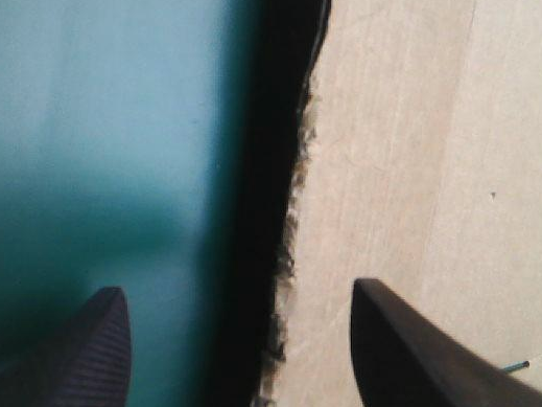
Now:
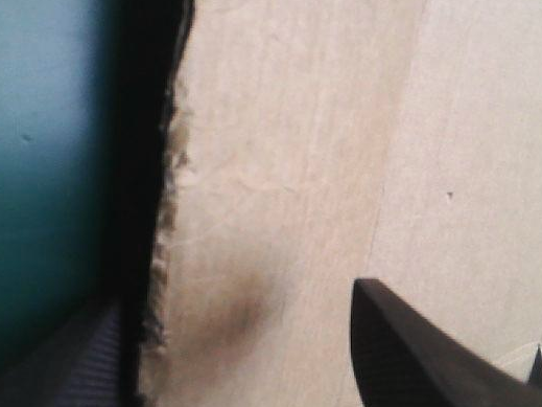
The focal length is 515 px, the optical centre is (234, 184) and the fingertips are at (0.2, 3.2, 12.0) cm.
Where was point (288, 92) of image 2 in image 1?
[379, 92]
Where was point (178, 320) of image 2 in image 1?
[304, 258]
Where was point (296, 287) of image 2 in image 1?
[380, 251]
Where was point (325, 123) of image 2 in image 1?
[402, 120]
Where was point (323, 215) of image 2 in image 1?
[399, 194]
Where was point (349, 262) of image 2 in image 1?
[415, 242]
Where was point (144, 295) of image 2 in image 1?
[279, 239]
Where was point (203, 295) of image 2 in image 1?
[320, 242]
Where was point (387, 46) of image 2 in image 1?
[444, 64]
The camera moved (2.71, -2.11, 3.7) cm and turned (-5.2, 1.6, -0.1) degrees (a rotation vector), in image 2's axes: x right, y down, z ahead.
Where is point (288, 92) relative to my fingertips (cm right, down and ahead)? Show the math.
Same point in image 1: (379, 92)
Lens distortion: small
Corrected for the turn = (379, 92) rotated by (5.2, -1.6, 0.1) degrees = (367, 44)
Disparity in x = 367 - 288 = 79 px
Pixels from centre = 367 - 234 = 133 px
Depth = (focal length · move right - pixels from centre · move ahead) / disparity = (515 · 2.71 - 133 · 3.7) / 79 = (1395.65 - 492.1) / 79 = 903.55 / 79 = 11.4 cm
Right of the camera = (x - centre x) · depth / focal length = (288 - 234) · 11.4 / 515 = 1.2 cm
Down from the camera = (y - centre y) · depth / focal length = (92 - 184) · 11.4 / 515 = -2.0 cm
From the fingertips = (right, down, depth) - fingertips = (1.2, -2.0, 11.4) - (0.2, 3.2, 12.0) = (1.0, -5.2, -0.6) cm
Between the fingers? no
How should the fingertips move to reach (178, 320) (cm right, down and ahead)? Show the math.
Same point in image 1: (304, 258)
Lens distortion: small
Corrected for the turn = (304, 258) rotated by (5.2, -1.6, 0.1) degrees = (289, 211)
Disparity in x = 289 - 178 = 111 px
Pixels from centre = 289 - 234 = 55 px
Depth = (focal length · move right - pixels from centre · move ahead) / disparity = (515 · 2.71 - 55 · 3.7) / 111 = (1395.65 - 203.5) / 111 = 1192.15 / 111 = 10.7 cm
Right of the camera = (x - centre x) · depth / focal length = (178 - 234) · 10.7 / 515 = -1.2 cm
Down from the camera = (y - centre y) · depth / focal length = (320 - 184) · 10.7 / 515 = 2.8 cm
From the fingertips = (right, down, depth) - fingertips = (-1.2, 2.8, 10.7) - (0.2, 3.2, 12.0) = (-1.4, -0.4, -1.3) cm
Between the fingers? yes
